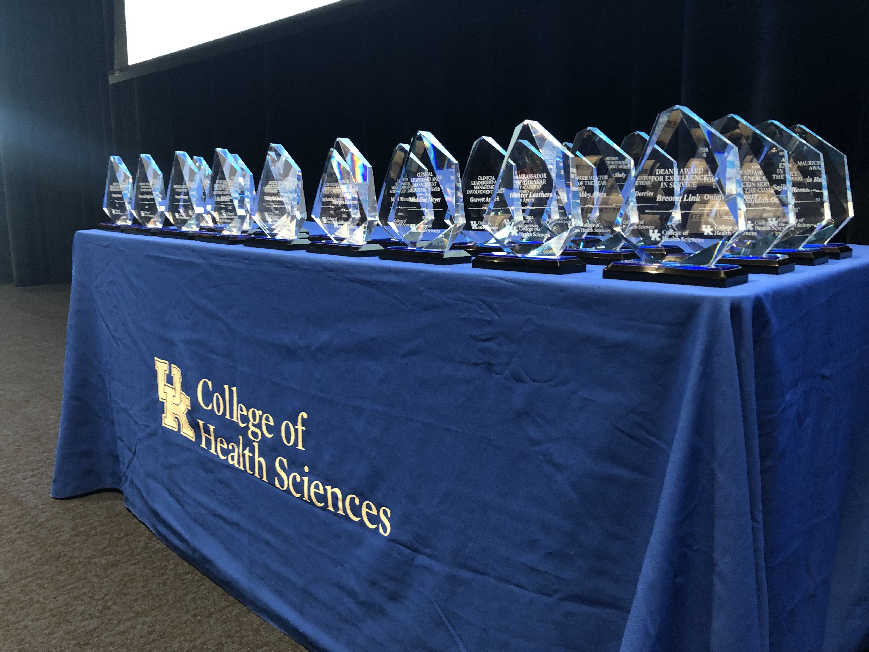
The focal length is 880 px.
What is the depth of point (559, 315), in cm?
117.1
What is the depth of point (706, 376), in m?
1.05
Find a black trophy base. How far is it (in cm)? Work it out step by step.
Position in the image: (678, 275)
Edge pixels: (603, 271), (747, 278)
Apparent span = √((747 − 603)² + (278 − 271)²) = 144 px
Physical span ≈ 18.6 cm
Depth = focal length × physical span ÷ apparent span = 880 × 18.6 ÷ 144 = 113.7 cm
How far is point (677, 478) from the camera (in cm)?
106.0
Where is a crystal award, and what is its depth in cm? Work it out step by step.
Position in the image: (693, 204)
Edge pixels: (689, 284), (699, 119)
Apparent span = √((699 − 689)² + (284 − 119)²) = 165 px
Physical span ≈ 21.9 cm
Depth = focal length × physical span ÷ apparent span = 880 × 21.9 ÷ 165 = 116.8 cm
